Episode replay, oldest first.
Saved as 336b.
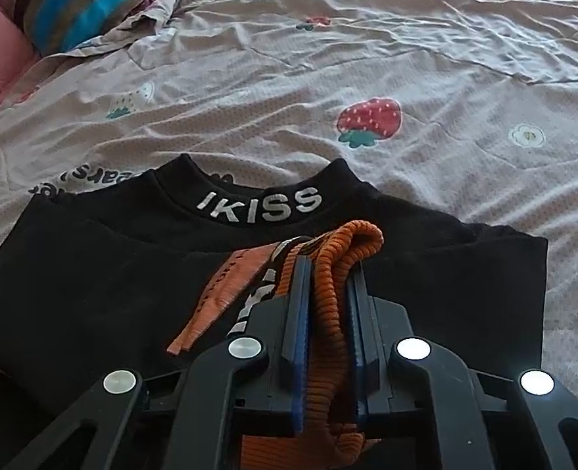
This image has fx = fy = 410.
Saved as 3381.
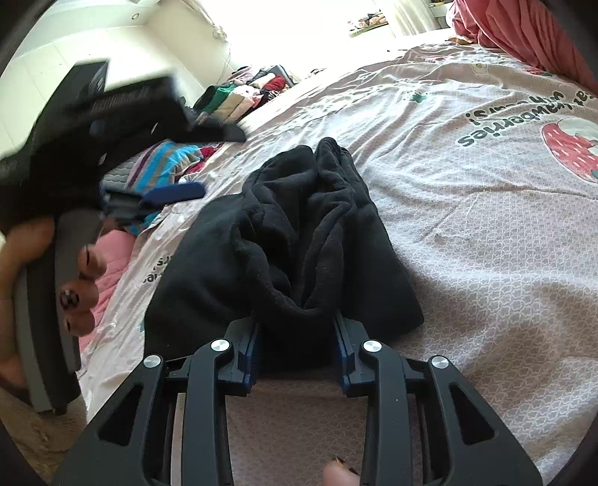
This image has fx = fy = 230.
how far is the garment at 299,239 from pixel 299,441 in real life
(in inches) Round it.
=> 4
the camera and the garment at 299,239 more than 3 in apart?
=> yep
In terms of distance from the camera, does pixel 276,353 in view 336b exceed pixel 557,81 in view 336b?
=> nope
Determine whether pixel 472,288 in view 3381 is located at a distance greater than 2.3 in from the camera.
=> yep
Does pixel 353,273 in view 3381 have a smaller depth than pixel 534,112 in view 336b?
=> yep
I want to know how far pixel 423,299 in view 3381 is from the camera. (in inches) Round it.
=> 4
